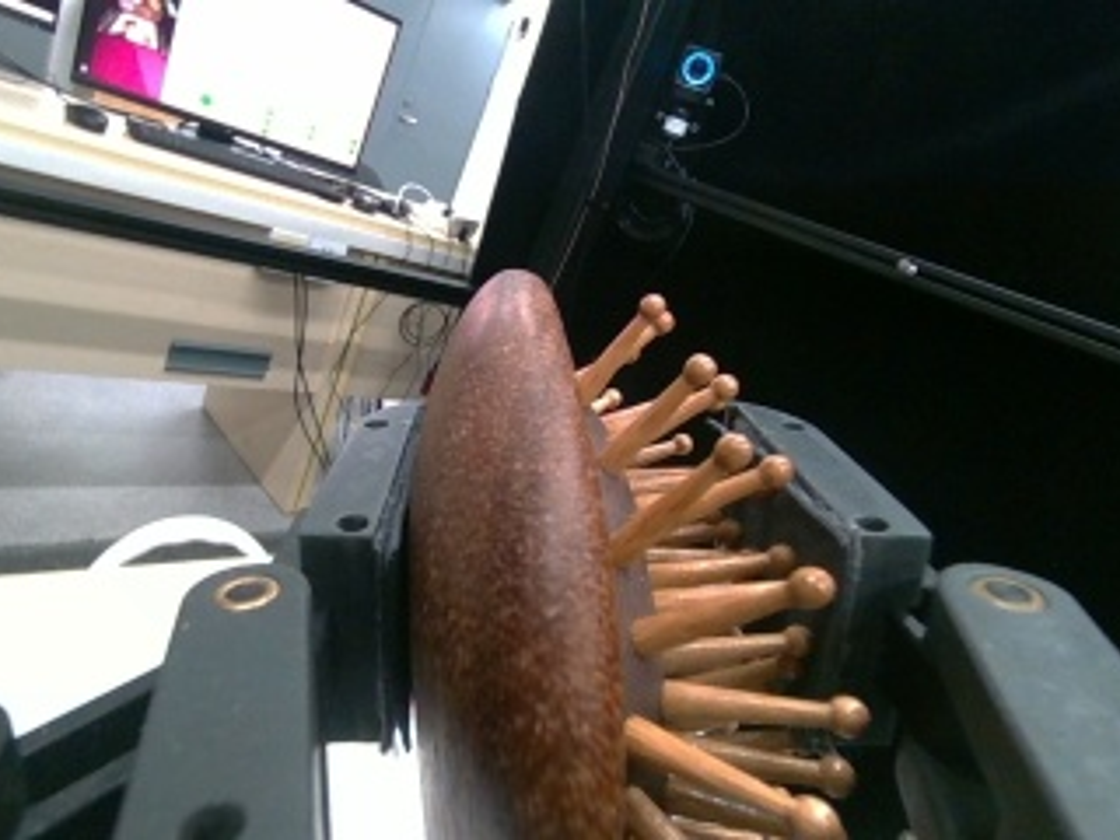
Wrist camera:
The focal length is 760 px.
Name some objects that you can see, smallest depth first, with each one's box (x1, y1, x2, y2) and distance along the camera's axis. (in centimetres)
black computer mouse: [66, 102, 108, 133]; 129.8 cm
black keyboard: [126, 119, 350, 203]; 151.0 cm
computer monitor: [74, 0, 399, 175]; 167.4 cm

